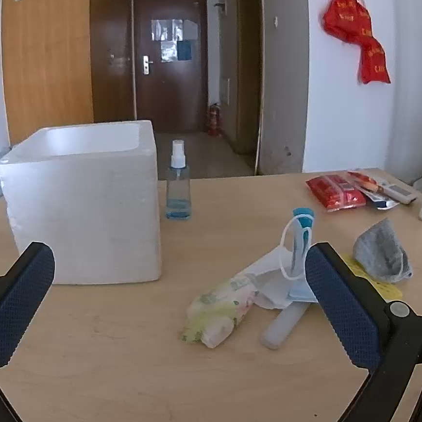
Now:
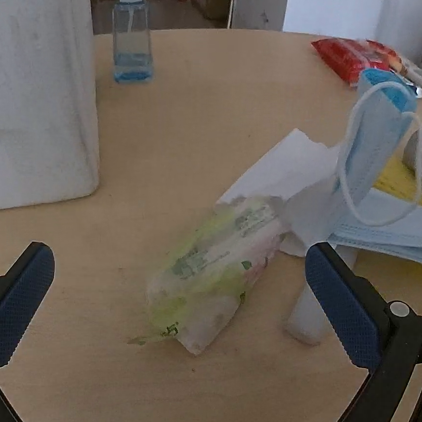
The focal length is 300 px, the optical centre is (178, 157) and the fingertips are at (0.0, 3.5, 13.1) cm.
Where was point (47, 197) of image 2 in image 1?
[131, 279]
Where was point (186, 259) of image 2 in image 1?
[206, 296]
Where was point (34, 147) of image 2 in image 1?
[131, 250]
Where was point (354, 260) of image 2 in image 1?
[305, 310]
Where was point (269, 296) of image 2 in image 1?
[252, 326]
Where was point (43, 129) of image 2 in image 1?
[138, 241]
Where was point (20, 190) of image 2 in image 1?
[116, 273]
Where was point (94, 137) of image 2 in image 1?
[160, 248]
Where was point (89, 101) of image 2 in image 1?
[159, 229]
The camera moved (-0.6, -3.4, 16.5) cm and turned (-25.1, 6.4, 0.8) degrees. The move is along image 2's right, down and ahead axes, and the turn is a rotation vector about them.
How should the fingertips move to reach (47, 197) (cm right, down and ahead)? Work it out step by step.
Same point in image 1: (131, 279)
Lens distortion: too large to triangulate
Depth by eye ≈ 18.1 cm
Right of the camera ≈ -8.5 cm
Down from the camera ≈ 2.6 cm
Offset = (right, down, depth) - fingertips = (-8.5, 2.6, 18.1) - (0.0, 3.5, 13.1) = (-8.5, -0.9, 5.0) cm
If I closed now, would that point be between the fingertips? no
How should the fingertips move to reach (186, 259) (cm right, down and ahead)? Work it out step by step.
Same point in image 1: (206, 296)
Lens distortion: too large to triangulate
Depth by eye ≈ 11.7 cm
Right of the camera = (x - centre x) × depth / focal length = (186 - 178) × 11.7 / 300 = 0.3 cm
Down from the camera = (y - centre y) × depth / focal length = (259 - 157) × 11.7 / 300 = 4.0 cm
Offset = (right, down, depth) - fingertips = (0.3, 4.0, 11.7) - (0.0, 3.5, 13.1) = (0.3, 0.5, -1.4) cm
If I closed now, would that point be between the fingertips? yes
